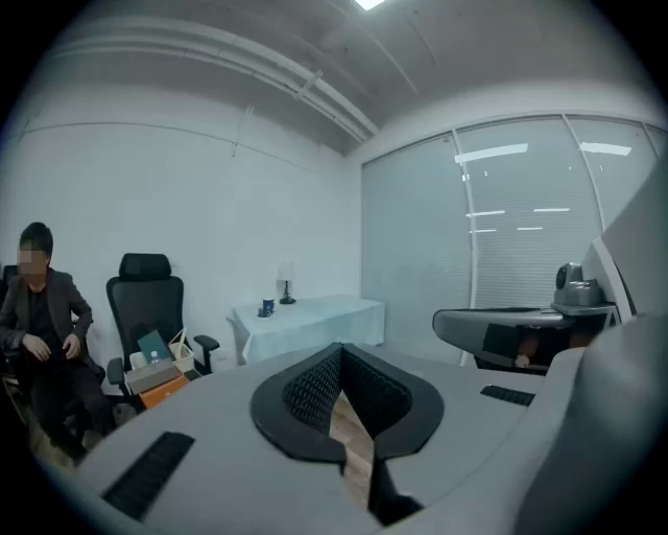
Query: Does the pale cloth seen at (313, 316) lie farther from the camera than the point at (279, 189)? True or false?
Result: false
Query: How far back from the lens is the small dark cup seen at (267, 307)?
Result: 0.96m
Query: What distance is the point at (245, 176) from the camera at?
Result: 1.13m
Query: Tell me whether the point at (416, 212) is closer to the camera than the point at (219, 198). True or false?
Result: false
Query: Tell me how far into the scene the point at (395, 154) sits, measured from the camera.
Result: 1.44m
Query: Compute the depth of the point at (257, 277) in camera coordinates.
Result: 1.25m
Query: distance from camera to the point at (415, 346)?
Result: 1.28m
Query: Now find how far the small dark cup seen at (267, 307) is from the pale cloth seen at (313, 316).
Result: 0.31m
